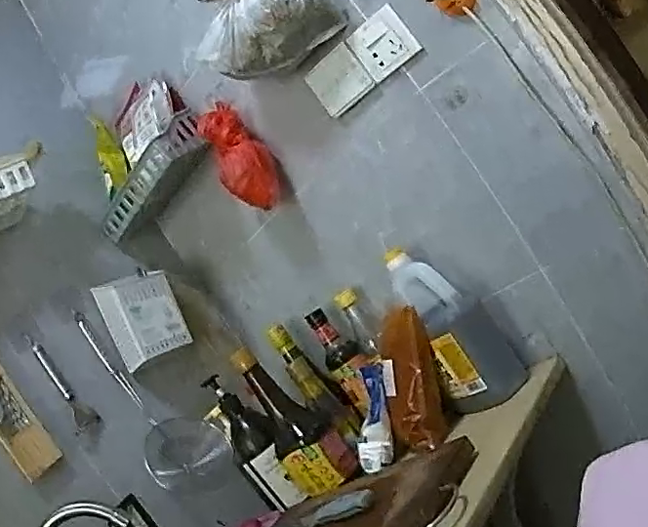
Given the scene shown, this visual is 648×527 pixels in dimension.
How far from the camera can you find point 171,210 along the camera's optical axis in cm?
112.4

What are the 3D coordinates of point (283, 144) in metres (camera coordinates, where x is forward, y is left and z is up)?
(0.938, 0.068, 0.188)

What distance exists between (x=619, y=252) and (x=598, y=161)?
12.2 centimetres

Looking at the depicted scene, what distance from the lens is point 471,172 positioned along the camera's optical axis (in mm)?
786

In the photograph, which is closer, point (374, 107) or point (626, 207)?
point (626, 207)

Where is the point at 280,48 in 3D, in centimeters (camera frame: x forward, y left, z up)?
(80.0, 7.0, 30.2)

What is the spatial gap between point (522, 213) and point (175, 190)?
617 millimetres

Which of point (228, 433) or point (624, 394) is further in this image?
point (228, 433)

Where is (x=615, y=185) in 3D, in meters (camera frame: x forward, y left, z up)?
(0.690, -0.353, 0.114)

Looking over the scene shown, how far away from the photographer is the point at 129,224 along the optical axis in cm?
104.8

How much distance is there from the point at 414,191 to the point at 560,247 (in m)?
0.217

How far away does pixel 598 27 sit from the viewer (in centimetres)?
137.4

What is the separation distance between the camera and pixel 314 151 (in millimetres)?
911

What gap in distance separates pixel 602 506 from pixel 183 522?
0.701 m

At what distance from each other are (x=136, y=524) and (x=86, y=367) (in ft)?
0.887

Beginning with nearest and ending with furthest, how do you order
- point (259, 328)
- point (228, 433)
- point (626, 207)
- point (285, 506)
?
point (626, 207), point (285, 506), point (228, 433), point (259, 328)

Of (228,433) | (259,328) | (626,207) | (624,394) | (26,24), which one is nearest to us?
(626,207)

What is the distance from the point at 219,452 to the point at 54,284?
1.343 ft

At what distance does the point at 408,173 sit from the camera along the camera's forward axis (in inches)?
33.01

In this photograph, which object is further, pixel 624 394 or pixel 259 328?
pixel 259 328

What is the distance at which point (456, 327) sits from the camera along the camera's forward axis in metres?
0.767

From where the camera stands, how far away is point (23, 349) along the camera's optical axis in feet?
2.862

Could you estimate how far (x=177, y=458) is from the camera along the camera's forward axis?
929 mm
